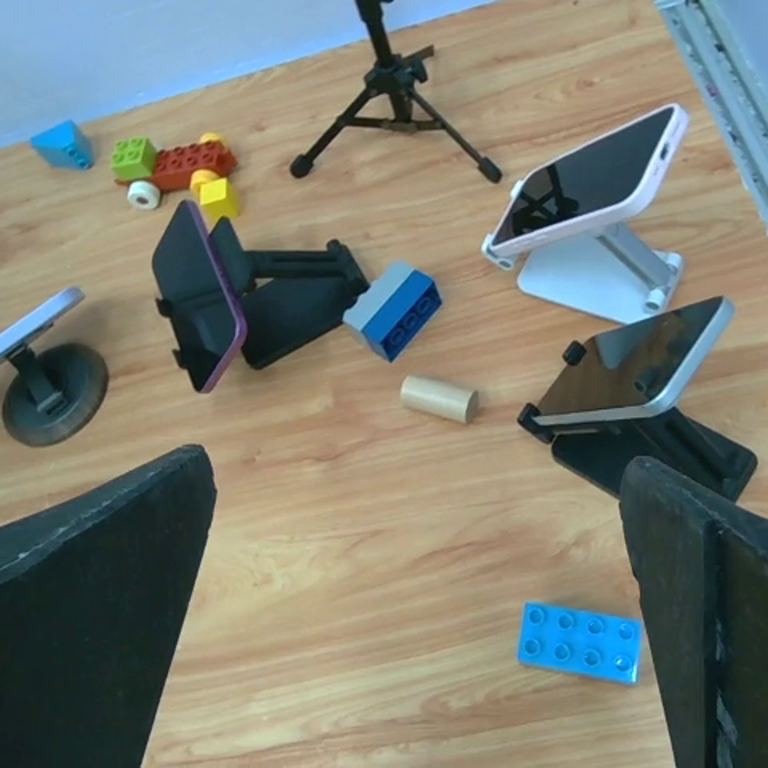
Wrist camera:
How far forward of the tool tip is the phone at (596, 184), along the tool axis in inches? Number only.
10.6
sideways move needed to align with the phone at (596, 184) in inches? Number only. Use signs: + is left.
-3.8
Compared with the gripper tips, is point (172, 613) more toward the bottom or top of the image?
bottom
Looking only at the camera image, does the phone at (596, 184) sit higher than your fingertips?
yes
